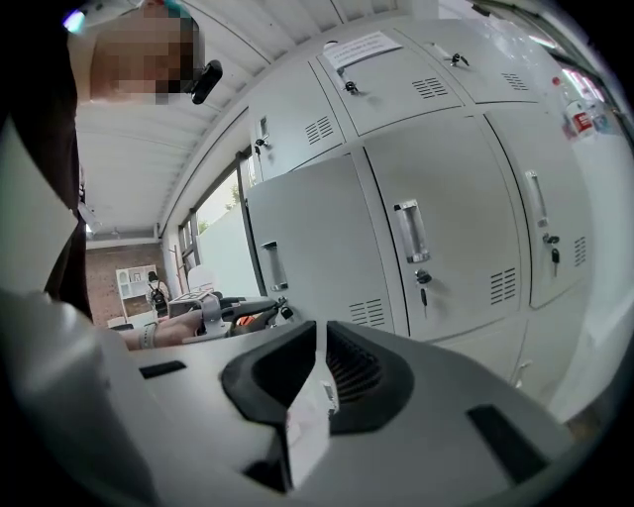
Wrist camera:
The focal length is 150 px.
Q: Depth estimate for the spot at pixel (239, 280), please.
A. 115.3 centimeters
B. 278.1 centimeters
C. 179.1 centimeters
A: C
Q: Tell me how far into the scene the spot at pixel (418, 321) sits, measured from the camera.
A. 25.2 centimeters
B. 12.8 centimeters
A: A
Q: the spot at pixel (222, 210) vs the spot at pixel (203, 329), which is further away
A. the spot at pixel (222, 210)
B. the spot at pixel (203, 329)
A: A
